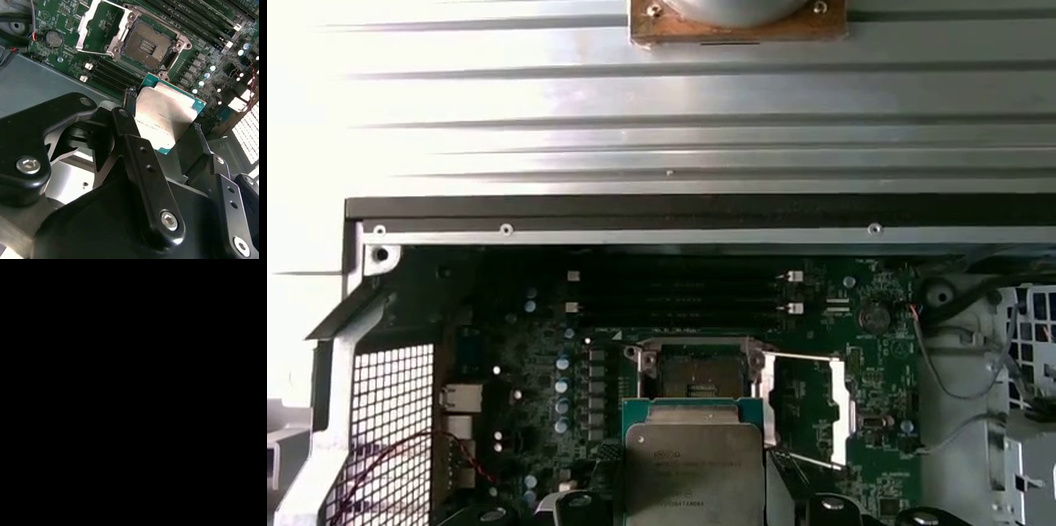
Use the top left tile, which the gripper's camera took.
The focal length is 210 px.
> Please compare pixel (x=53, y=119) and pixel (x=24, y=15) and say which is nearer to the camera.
pixel (x=53, y=119)
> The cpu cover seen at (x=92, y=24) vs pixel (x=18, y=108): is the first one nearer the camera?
no
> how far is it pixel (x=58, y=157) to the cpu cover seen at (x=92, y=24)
22.9 centimeters
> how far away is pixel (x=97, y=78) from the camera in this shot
31.5 centimeters
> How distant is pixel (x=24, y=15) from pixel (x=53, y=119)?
27.0 centimeters
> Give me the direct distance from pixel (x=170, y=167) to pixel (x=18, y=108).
19.2 centimeters
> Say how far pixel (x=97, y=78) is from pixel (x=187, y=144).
20.7 centimeters
